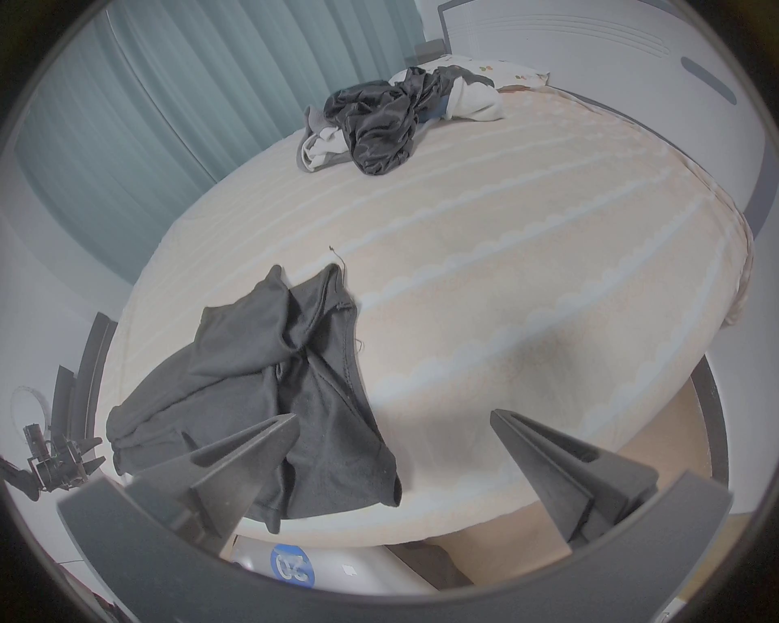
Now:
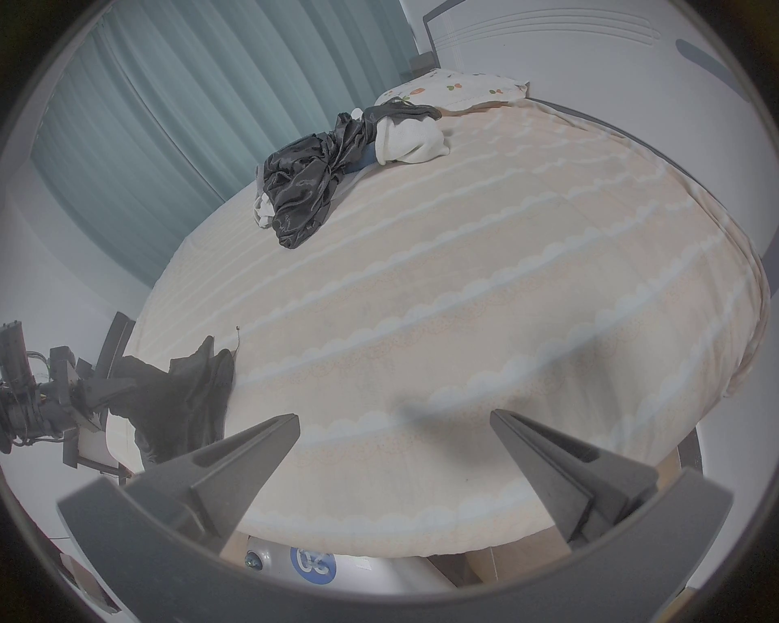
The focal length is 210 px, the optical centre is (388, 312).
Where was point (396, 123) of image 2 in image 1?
[468, 83]
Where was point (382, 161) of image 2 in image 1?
[450, 115]
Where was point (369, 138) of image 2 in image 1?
[443, 91]
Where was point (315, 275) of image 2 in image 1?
[439, 188]
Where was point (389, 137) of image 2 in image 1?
[463, 94]
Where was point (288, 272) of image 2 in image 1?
[392, 190]
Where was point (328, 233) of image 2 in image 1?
[427, 161]
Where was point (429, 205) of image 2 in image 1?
[524, 148]
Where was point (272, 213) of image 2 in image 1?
[337, 147]
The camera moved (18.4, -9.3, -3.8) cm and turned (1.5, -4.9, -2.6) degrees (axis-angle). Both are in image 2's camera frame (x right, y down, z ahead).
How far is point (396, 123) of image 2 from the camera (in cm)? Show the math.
Match in image 1: (468, 83)
Lens distortion: too large to triangulate
Estimated depth ~ 29.5 cm
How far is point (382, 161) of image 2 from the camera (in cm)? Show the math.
Match in image 1: (450, 115)
Lens distortion: too large to triangulate
Estimated depth ~ 35.4 cm
